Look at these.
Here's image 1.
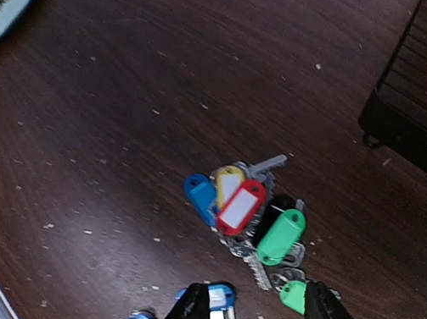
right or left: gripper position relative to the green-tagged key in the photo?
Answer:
left
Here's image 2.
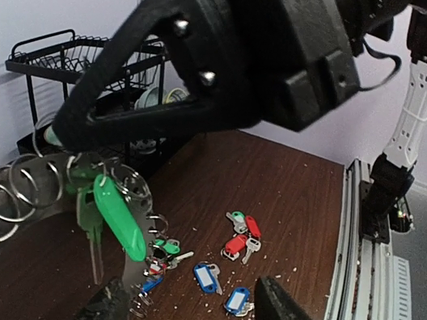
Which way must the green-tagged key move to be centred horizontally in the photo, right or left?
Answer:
right
